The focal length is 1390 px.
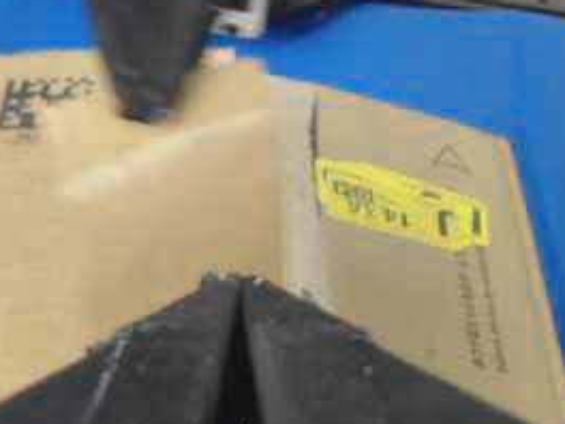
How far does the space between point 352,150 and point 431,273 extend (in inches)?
2.45

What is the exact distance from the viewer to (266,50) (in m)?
0.738

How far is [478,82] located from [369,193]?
307 mm

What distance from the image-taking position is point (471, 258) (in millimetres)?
454

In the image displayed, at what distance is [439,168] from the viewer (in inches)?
19.37

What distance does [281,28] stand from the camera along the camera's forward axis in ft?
2.496

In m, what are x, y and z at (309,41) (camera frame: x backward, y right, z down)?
(-0.756, 0.014, -0.092)

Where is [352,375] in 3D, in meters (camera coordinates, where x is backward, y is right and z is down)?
(-0.106, 0.005, 0.013)

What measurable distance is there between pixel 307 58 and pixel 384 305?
33.8cm

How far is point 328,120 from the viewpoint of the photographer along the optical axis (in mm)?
494

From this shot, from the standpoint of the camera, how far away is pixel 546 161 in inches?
27.88

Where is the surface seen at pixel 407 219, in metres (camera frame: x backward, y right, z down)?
(-0.461, 0.041, 0.003)

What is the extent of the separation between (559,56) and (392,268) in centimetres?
39.6

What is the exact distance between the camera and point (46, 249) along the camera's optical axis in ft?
1.338

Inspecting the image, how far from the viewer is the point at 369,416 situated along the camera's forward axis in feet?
0.307

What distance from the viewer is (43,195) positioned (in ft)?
1.403
